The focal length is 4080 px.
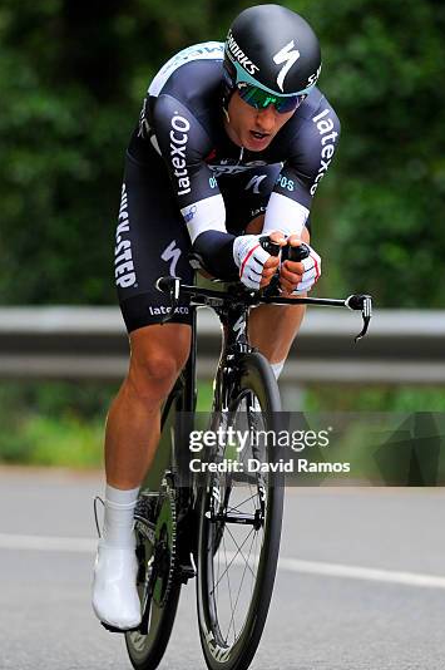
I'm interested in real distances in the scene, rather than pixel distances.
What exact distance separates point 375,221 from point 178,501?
20.6 m

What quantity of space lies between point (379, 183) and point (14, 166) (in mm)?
5597

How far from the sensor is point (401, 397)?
30295 millimetres

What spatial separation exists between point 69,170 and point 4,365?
1148 centimetres

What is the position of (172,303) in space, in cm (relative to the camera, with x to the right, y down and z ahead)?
(-15, -10, 1221)

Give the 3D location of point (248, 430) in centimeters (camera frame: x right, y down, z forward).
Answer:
(8, 28, 1172)

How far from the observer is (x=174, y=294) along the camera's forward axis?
11734 mm

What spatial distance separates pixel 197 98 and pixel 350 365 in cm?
1420

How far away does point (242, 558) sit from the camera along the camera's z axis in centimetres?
1160

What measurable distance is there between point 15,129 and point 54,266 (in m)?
1.48

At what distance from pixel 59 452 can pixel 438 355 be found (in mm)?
3330

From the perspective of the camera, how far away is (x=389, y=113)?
33928 millimetres

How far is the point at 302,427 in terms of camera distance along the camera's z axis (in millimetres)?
11289

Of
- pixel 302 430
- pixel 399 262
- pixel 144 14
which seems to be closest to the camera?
pixel 302 430

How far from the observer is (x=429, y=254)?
110 feet

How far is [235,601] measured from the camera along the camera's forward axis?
11.6 m

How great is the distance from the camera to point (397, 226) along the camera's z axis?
33.0 meters

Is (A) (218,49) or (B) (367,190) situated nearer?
(A) (218,49)

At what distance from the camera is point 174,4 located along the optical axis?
130 feet

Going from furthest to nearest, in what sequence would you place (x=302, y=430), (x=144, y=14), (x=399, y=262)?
(x=144, y=14) → (x=399, y=262) → (x=302, y=430)

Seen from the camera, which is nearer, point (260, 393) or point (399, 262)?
point (260, 393)

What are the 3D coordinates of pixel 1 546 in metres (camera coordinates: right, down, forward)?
(-1.08, 1.04, 20.07)

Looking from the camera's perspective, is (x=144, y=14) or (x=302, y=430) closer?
(x=302, y=430)
